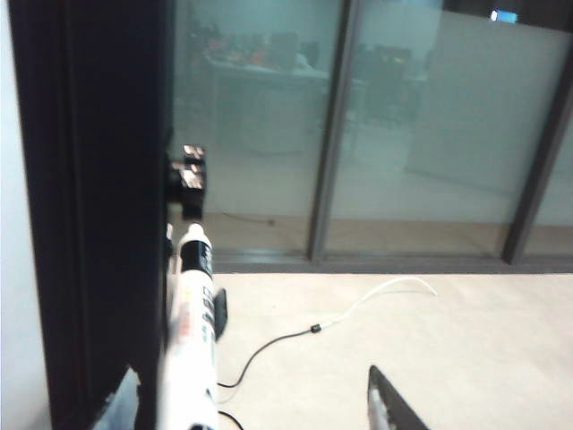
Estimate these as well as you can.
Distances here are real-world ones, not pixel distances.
The spot at x=322, y=120 lies at a distance from the spot at x=297, y=273 of about 0.7 m.
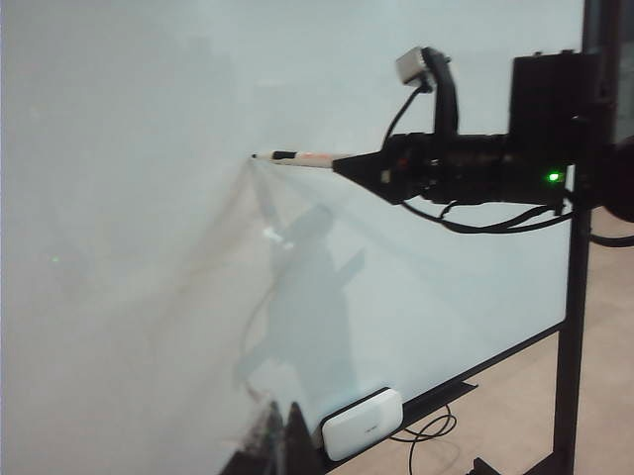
The spot at x=98, y=401 lies at a distance from the spot at x=311, y=215 of about 0.3 m.
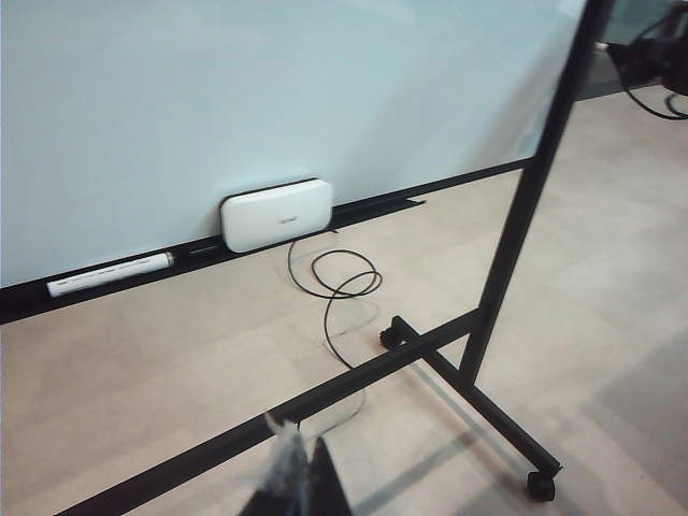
The spot at x=622, y=125 lies at a distance from the spot at x=76, y=218 of about 3.5 m.
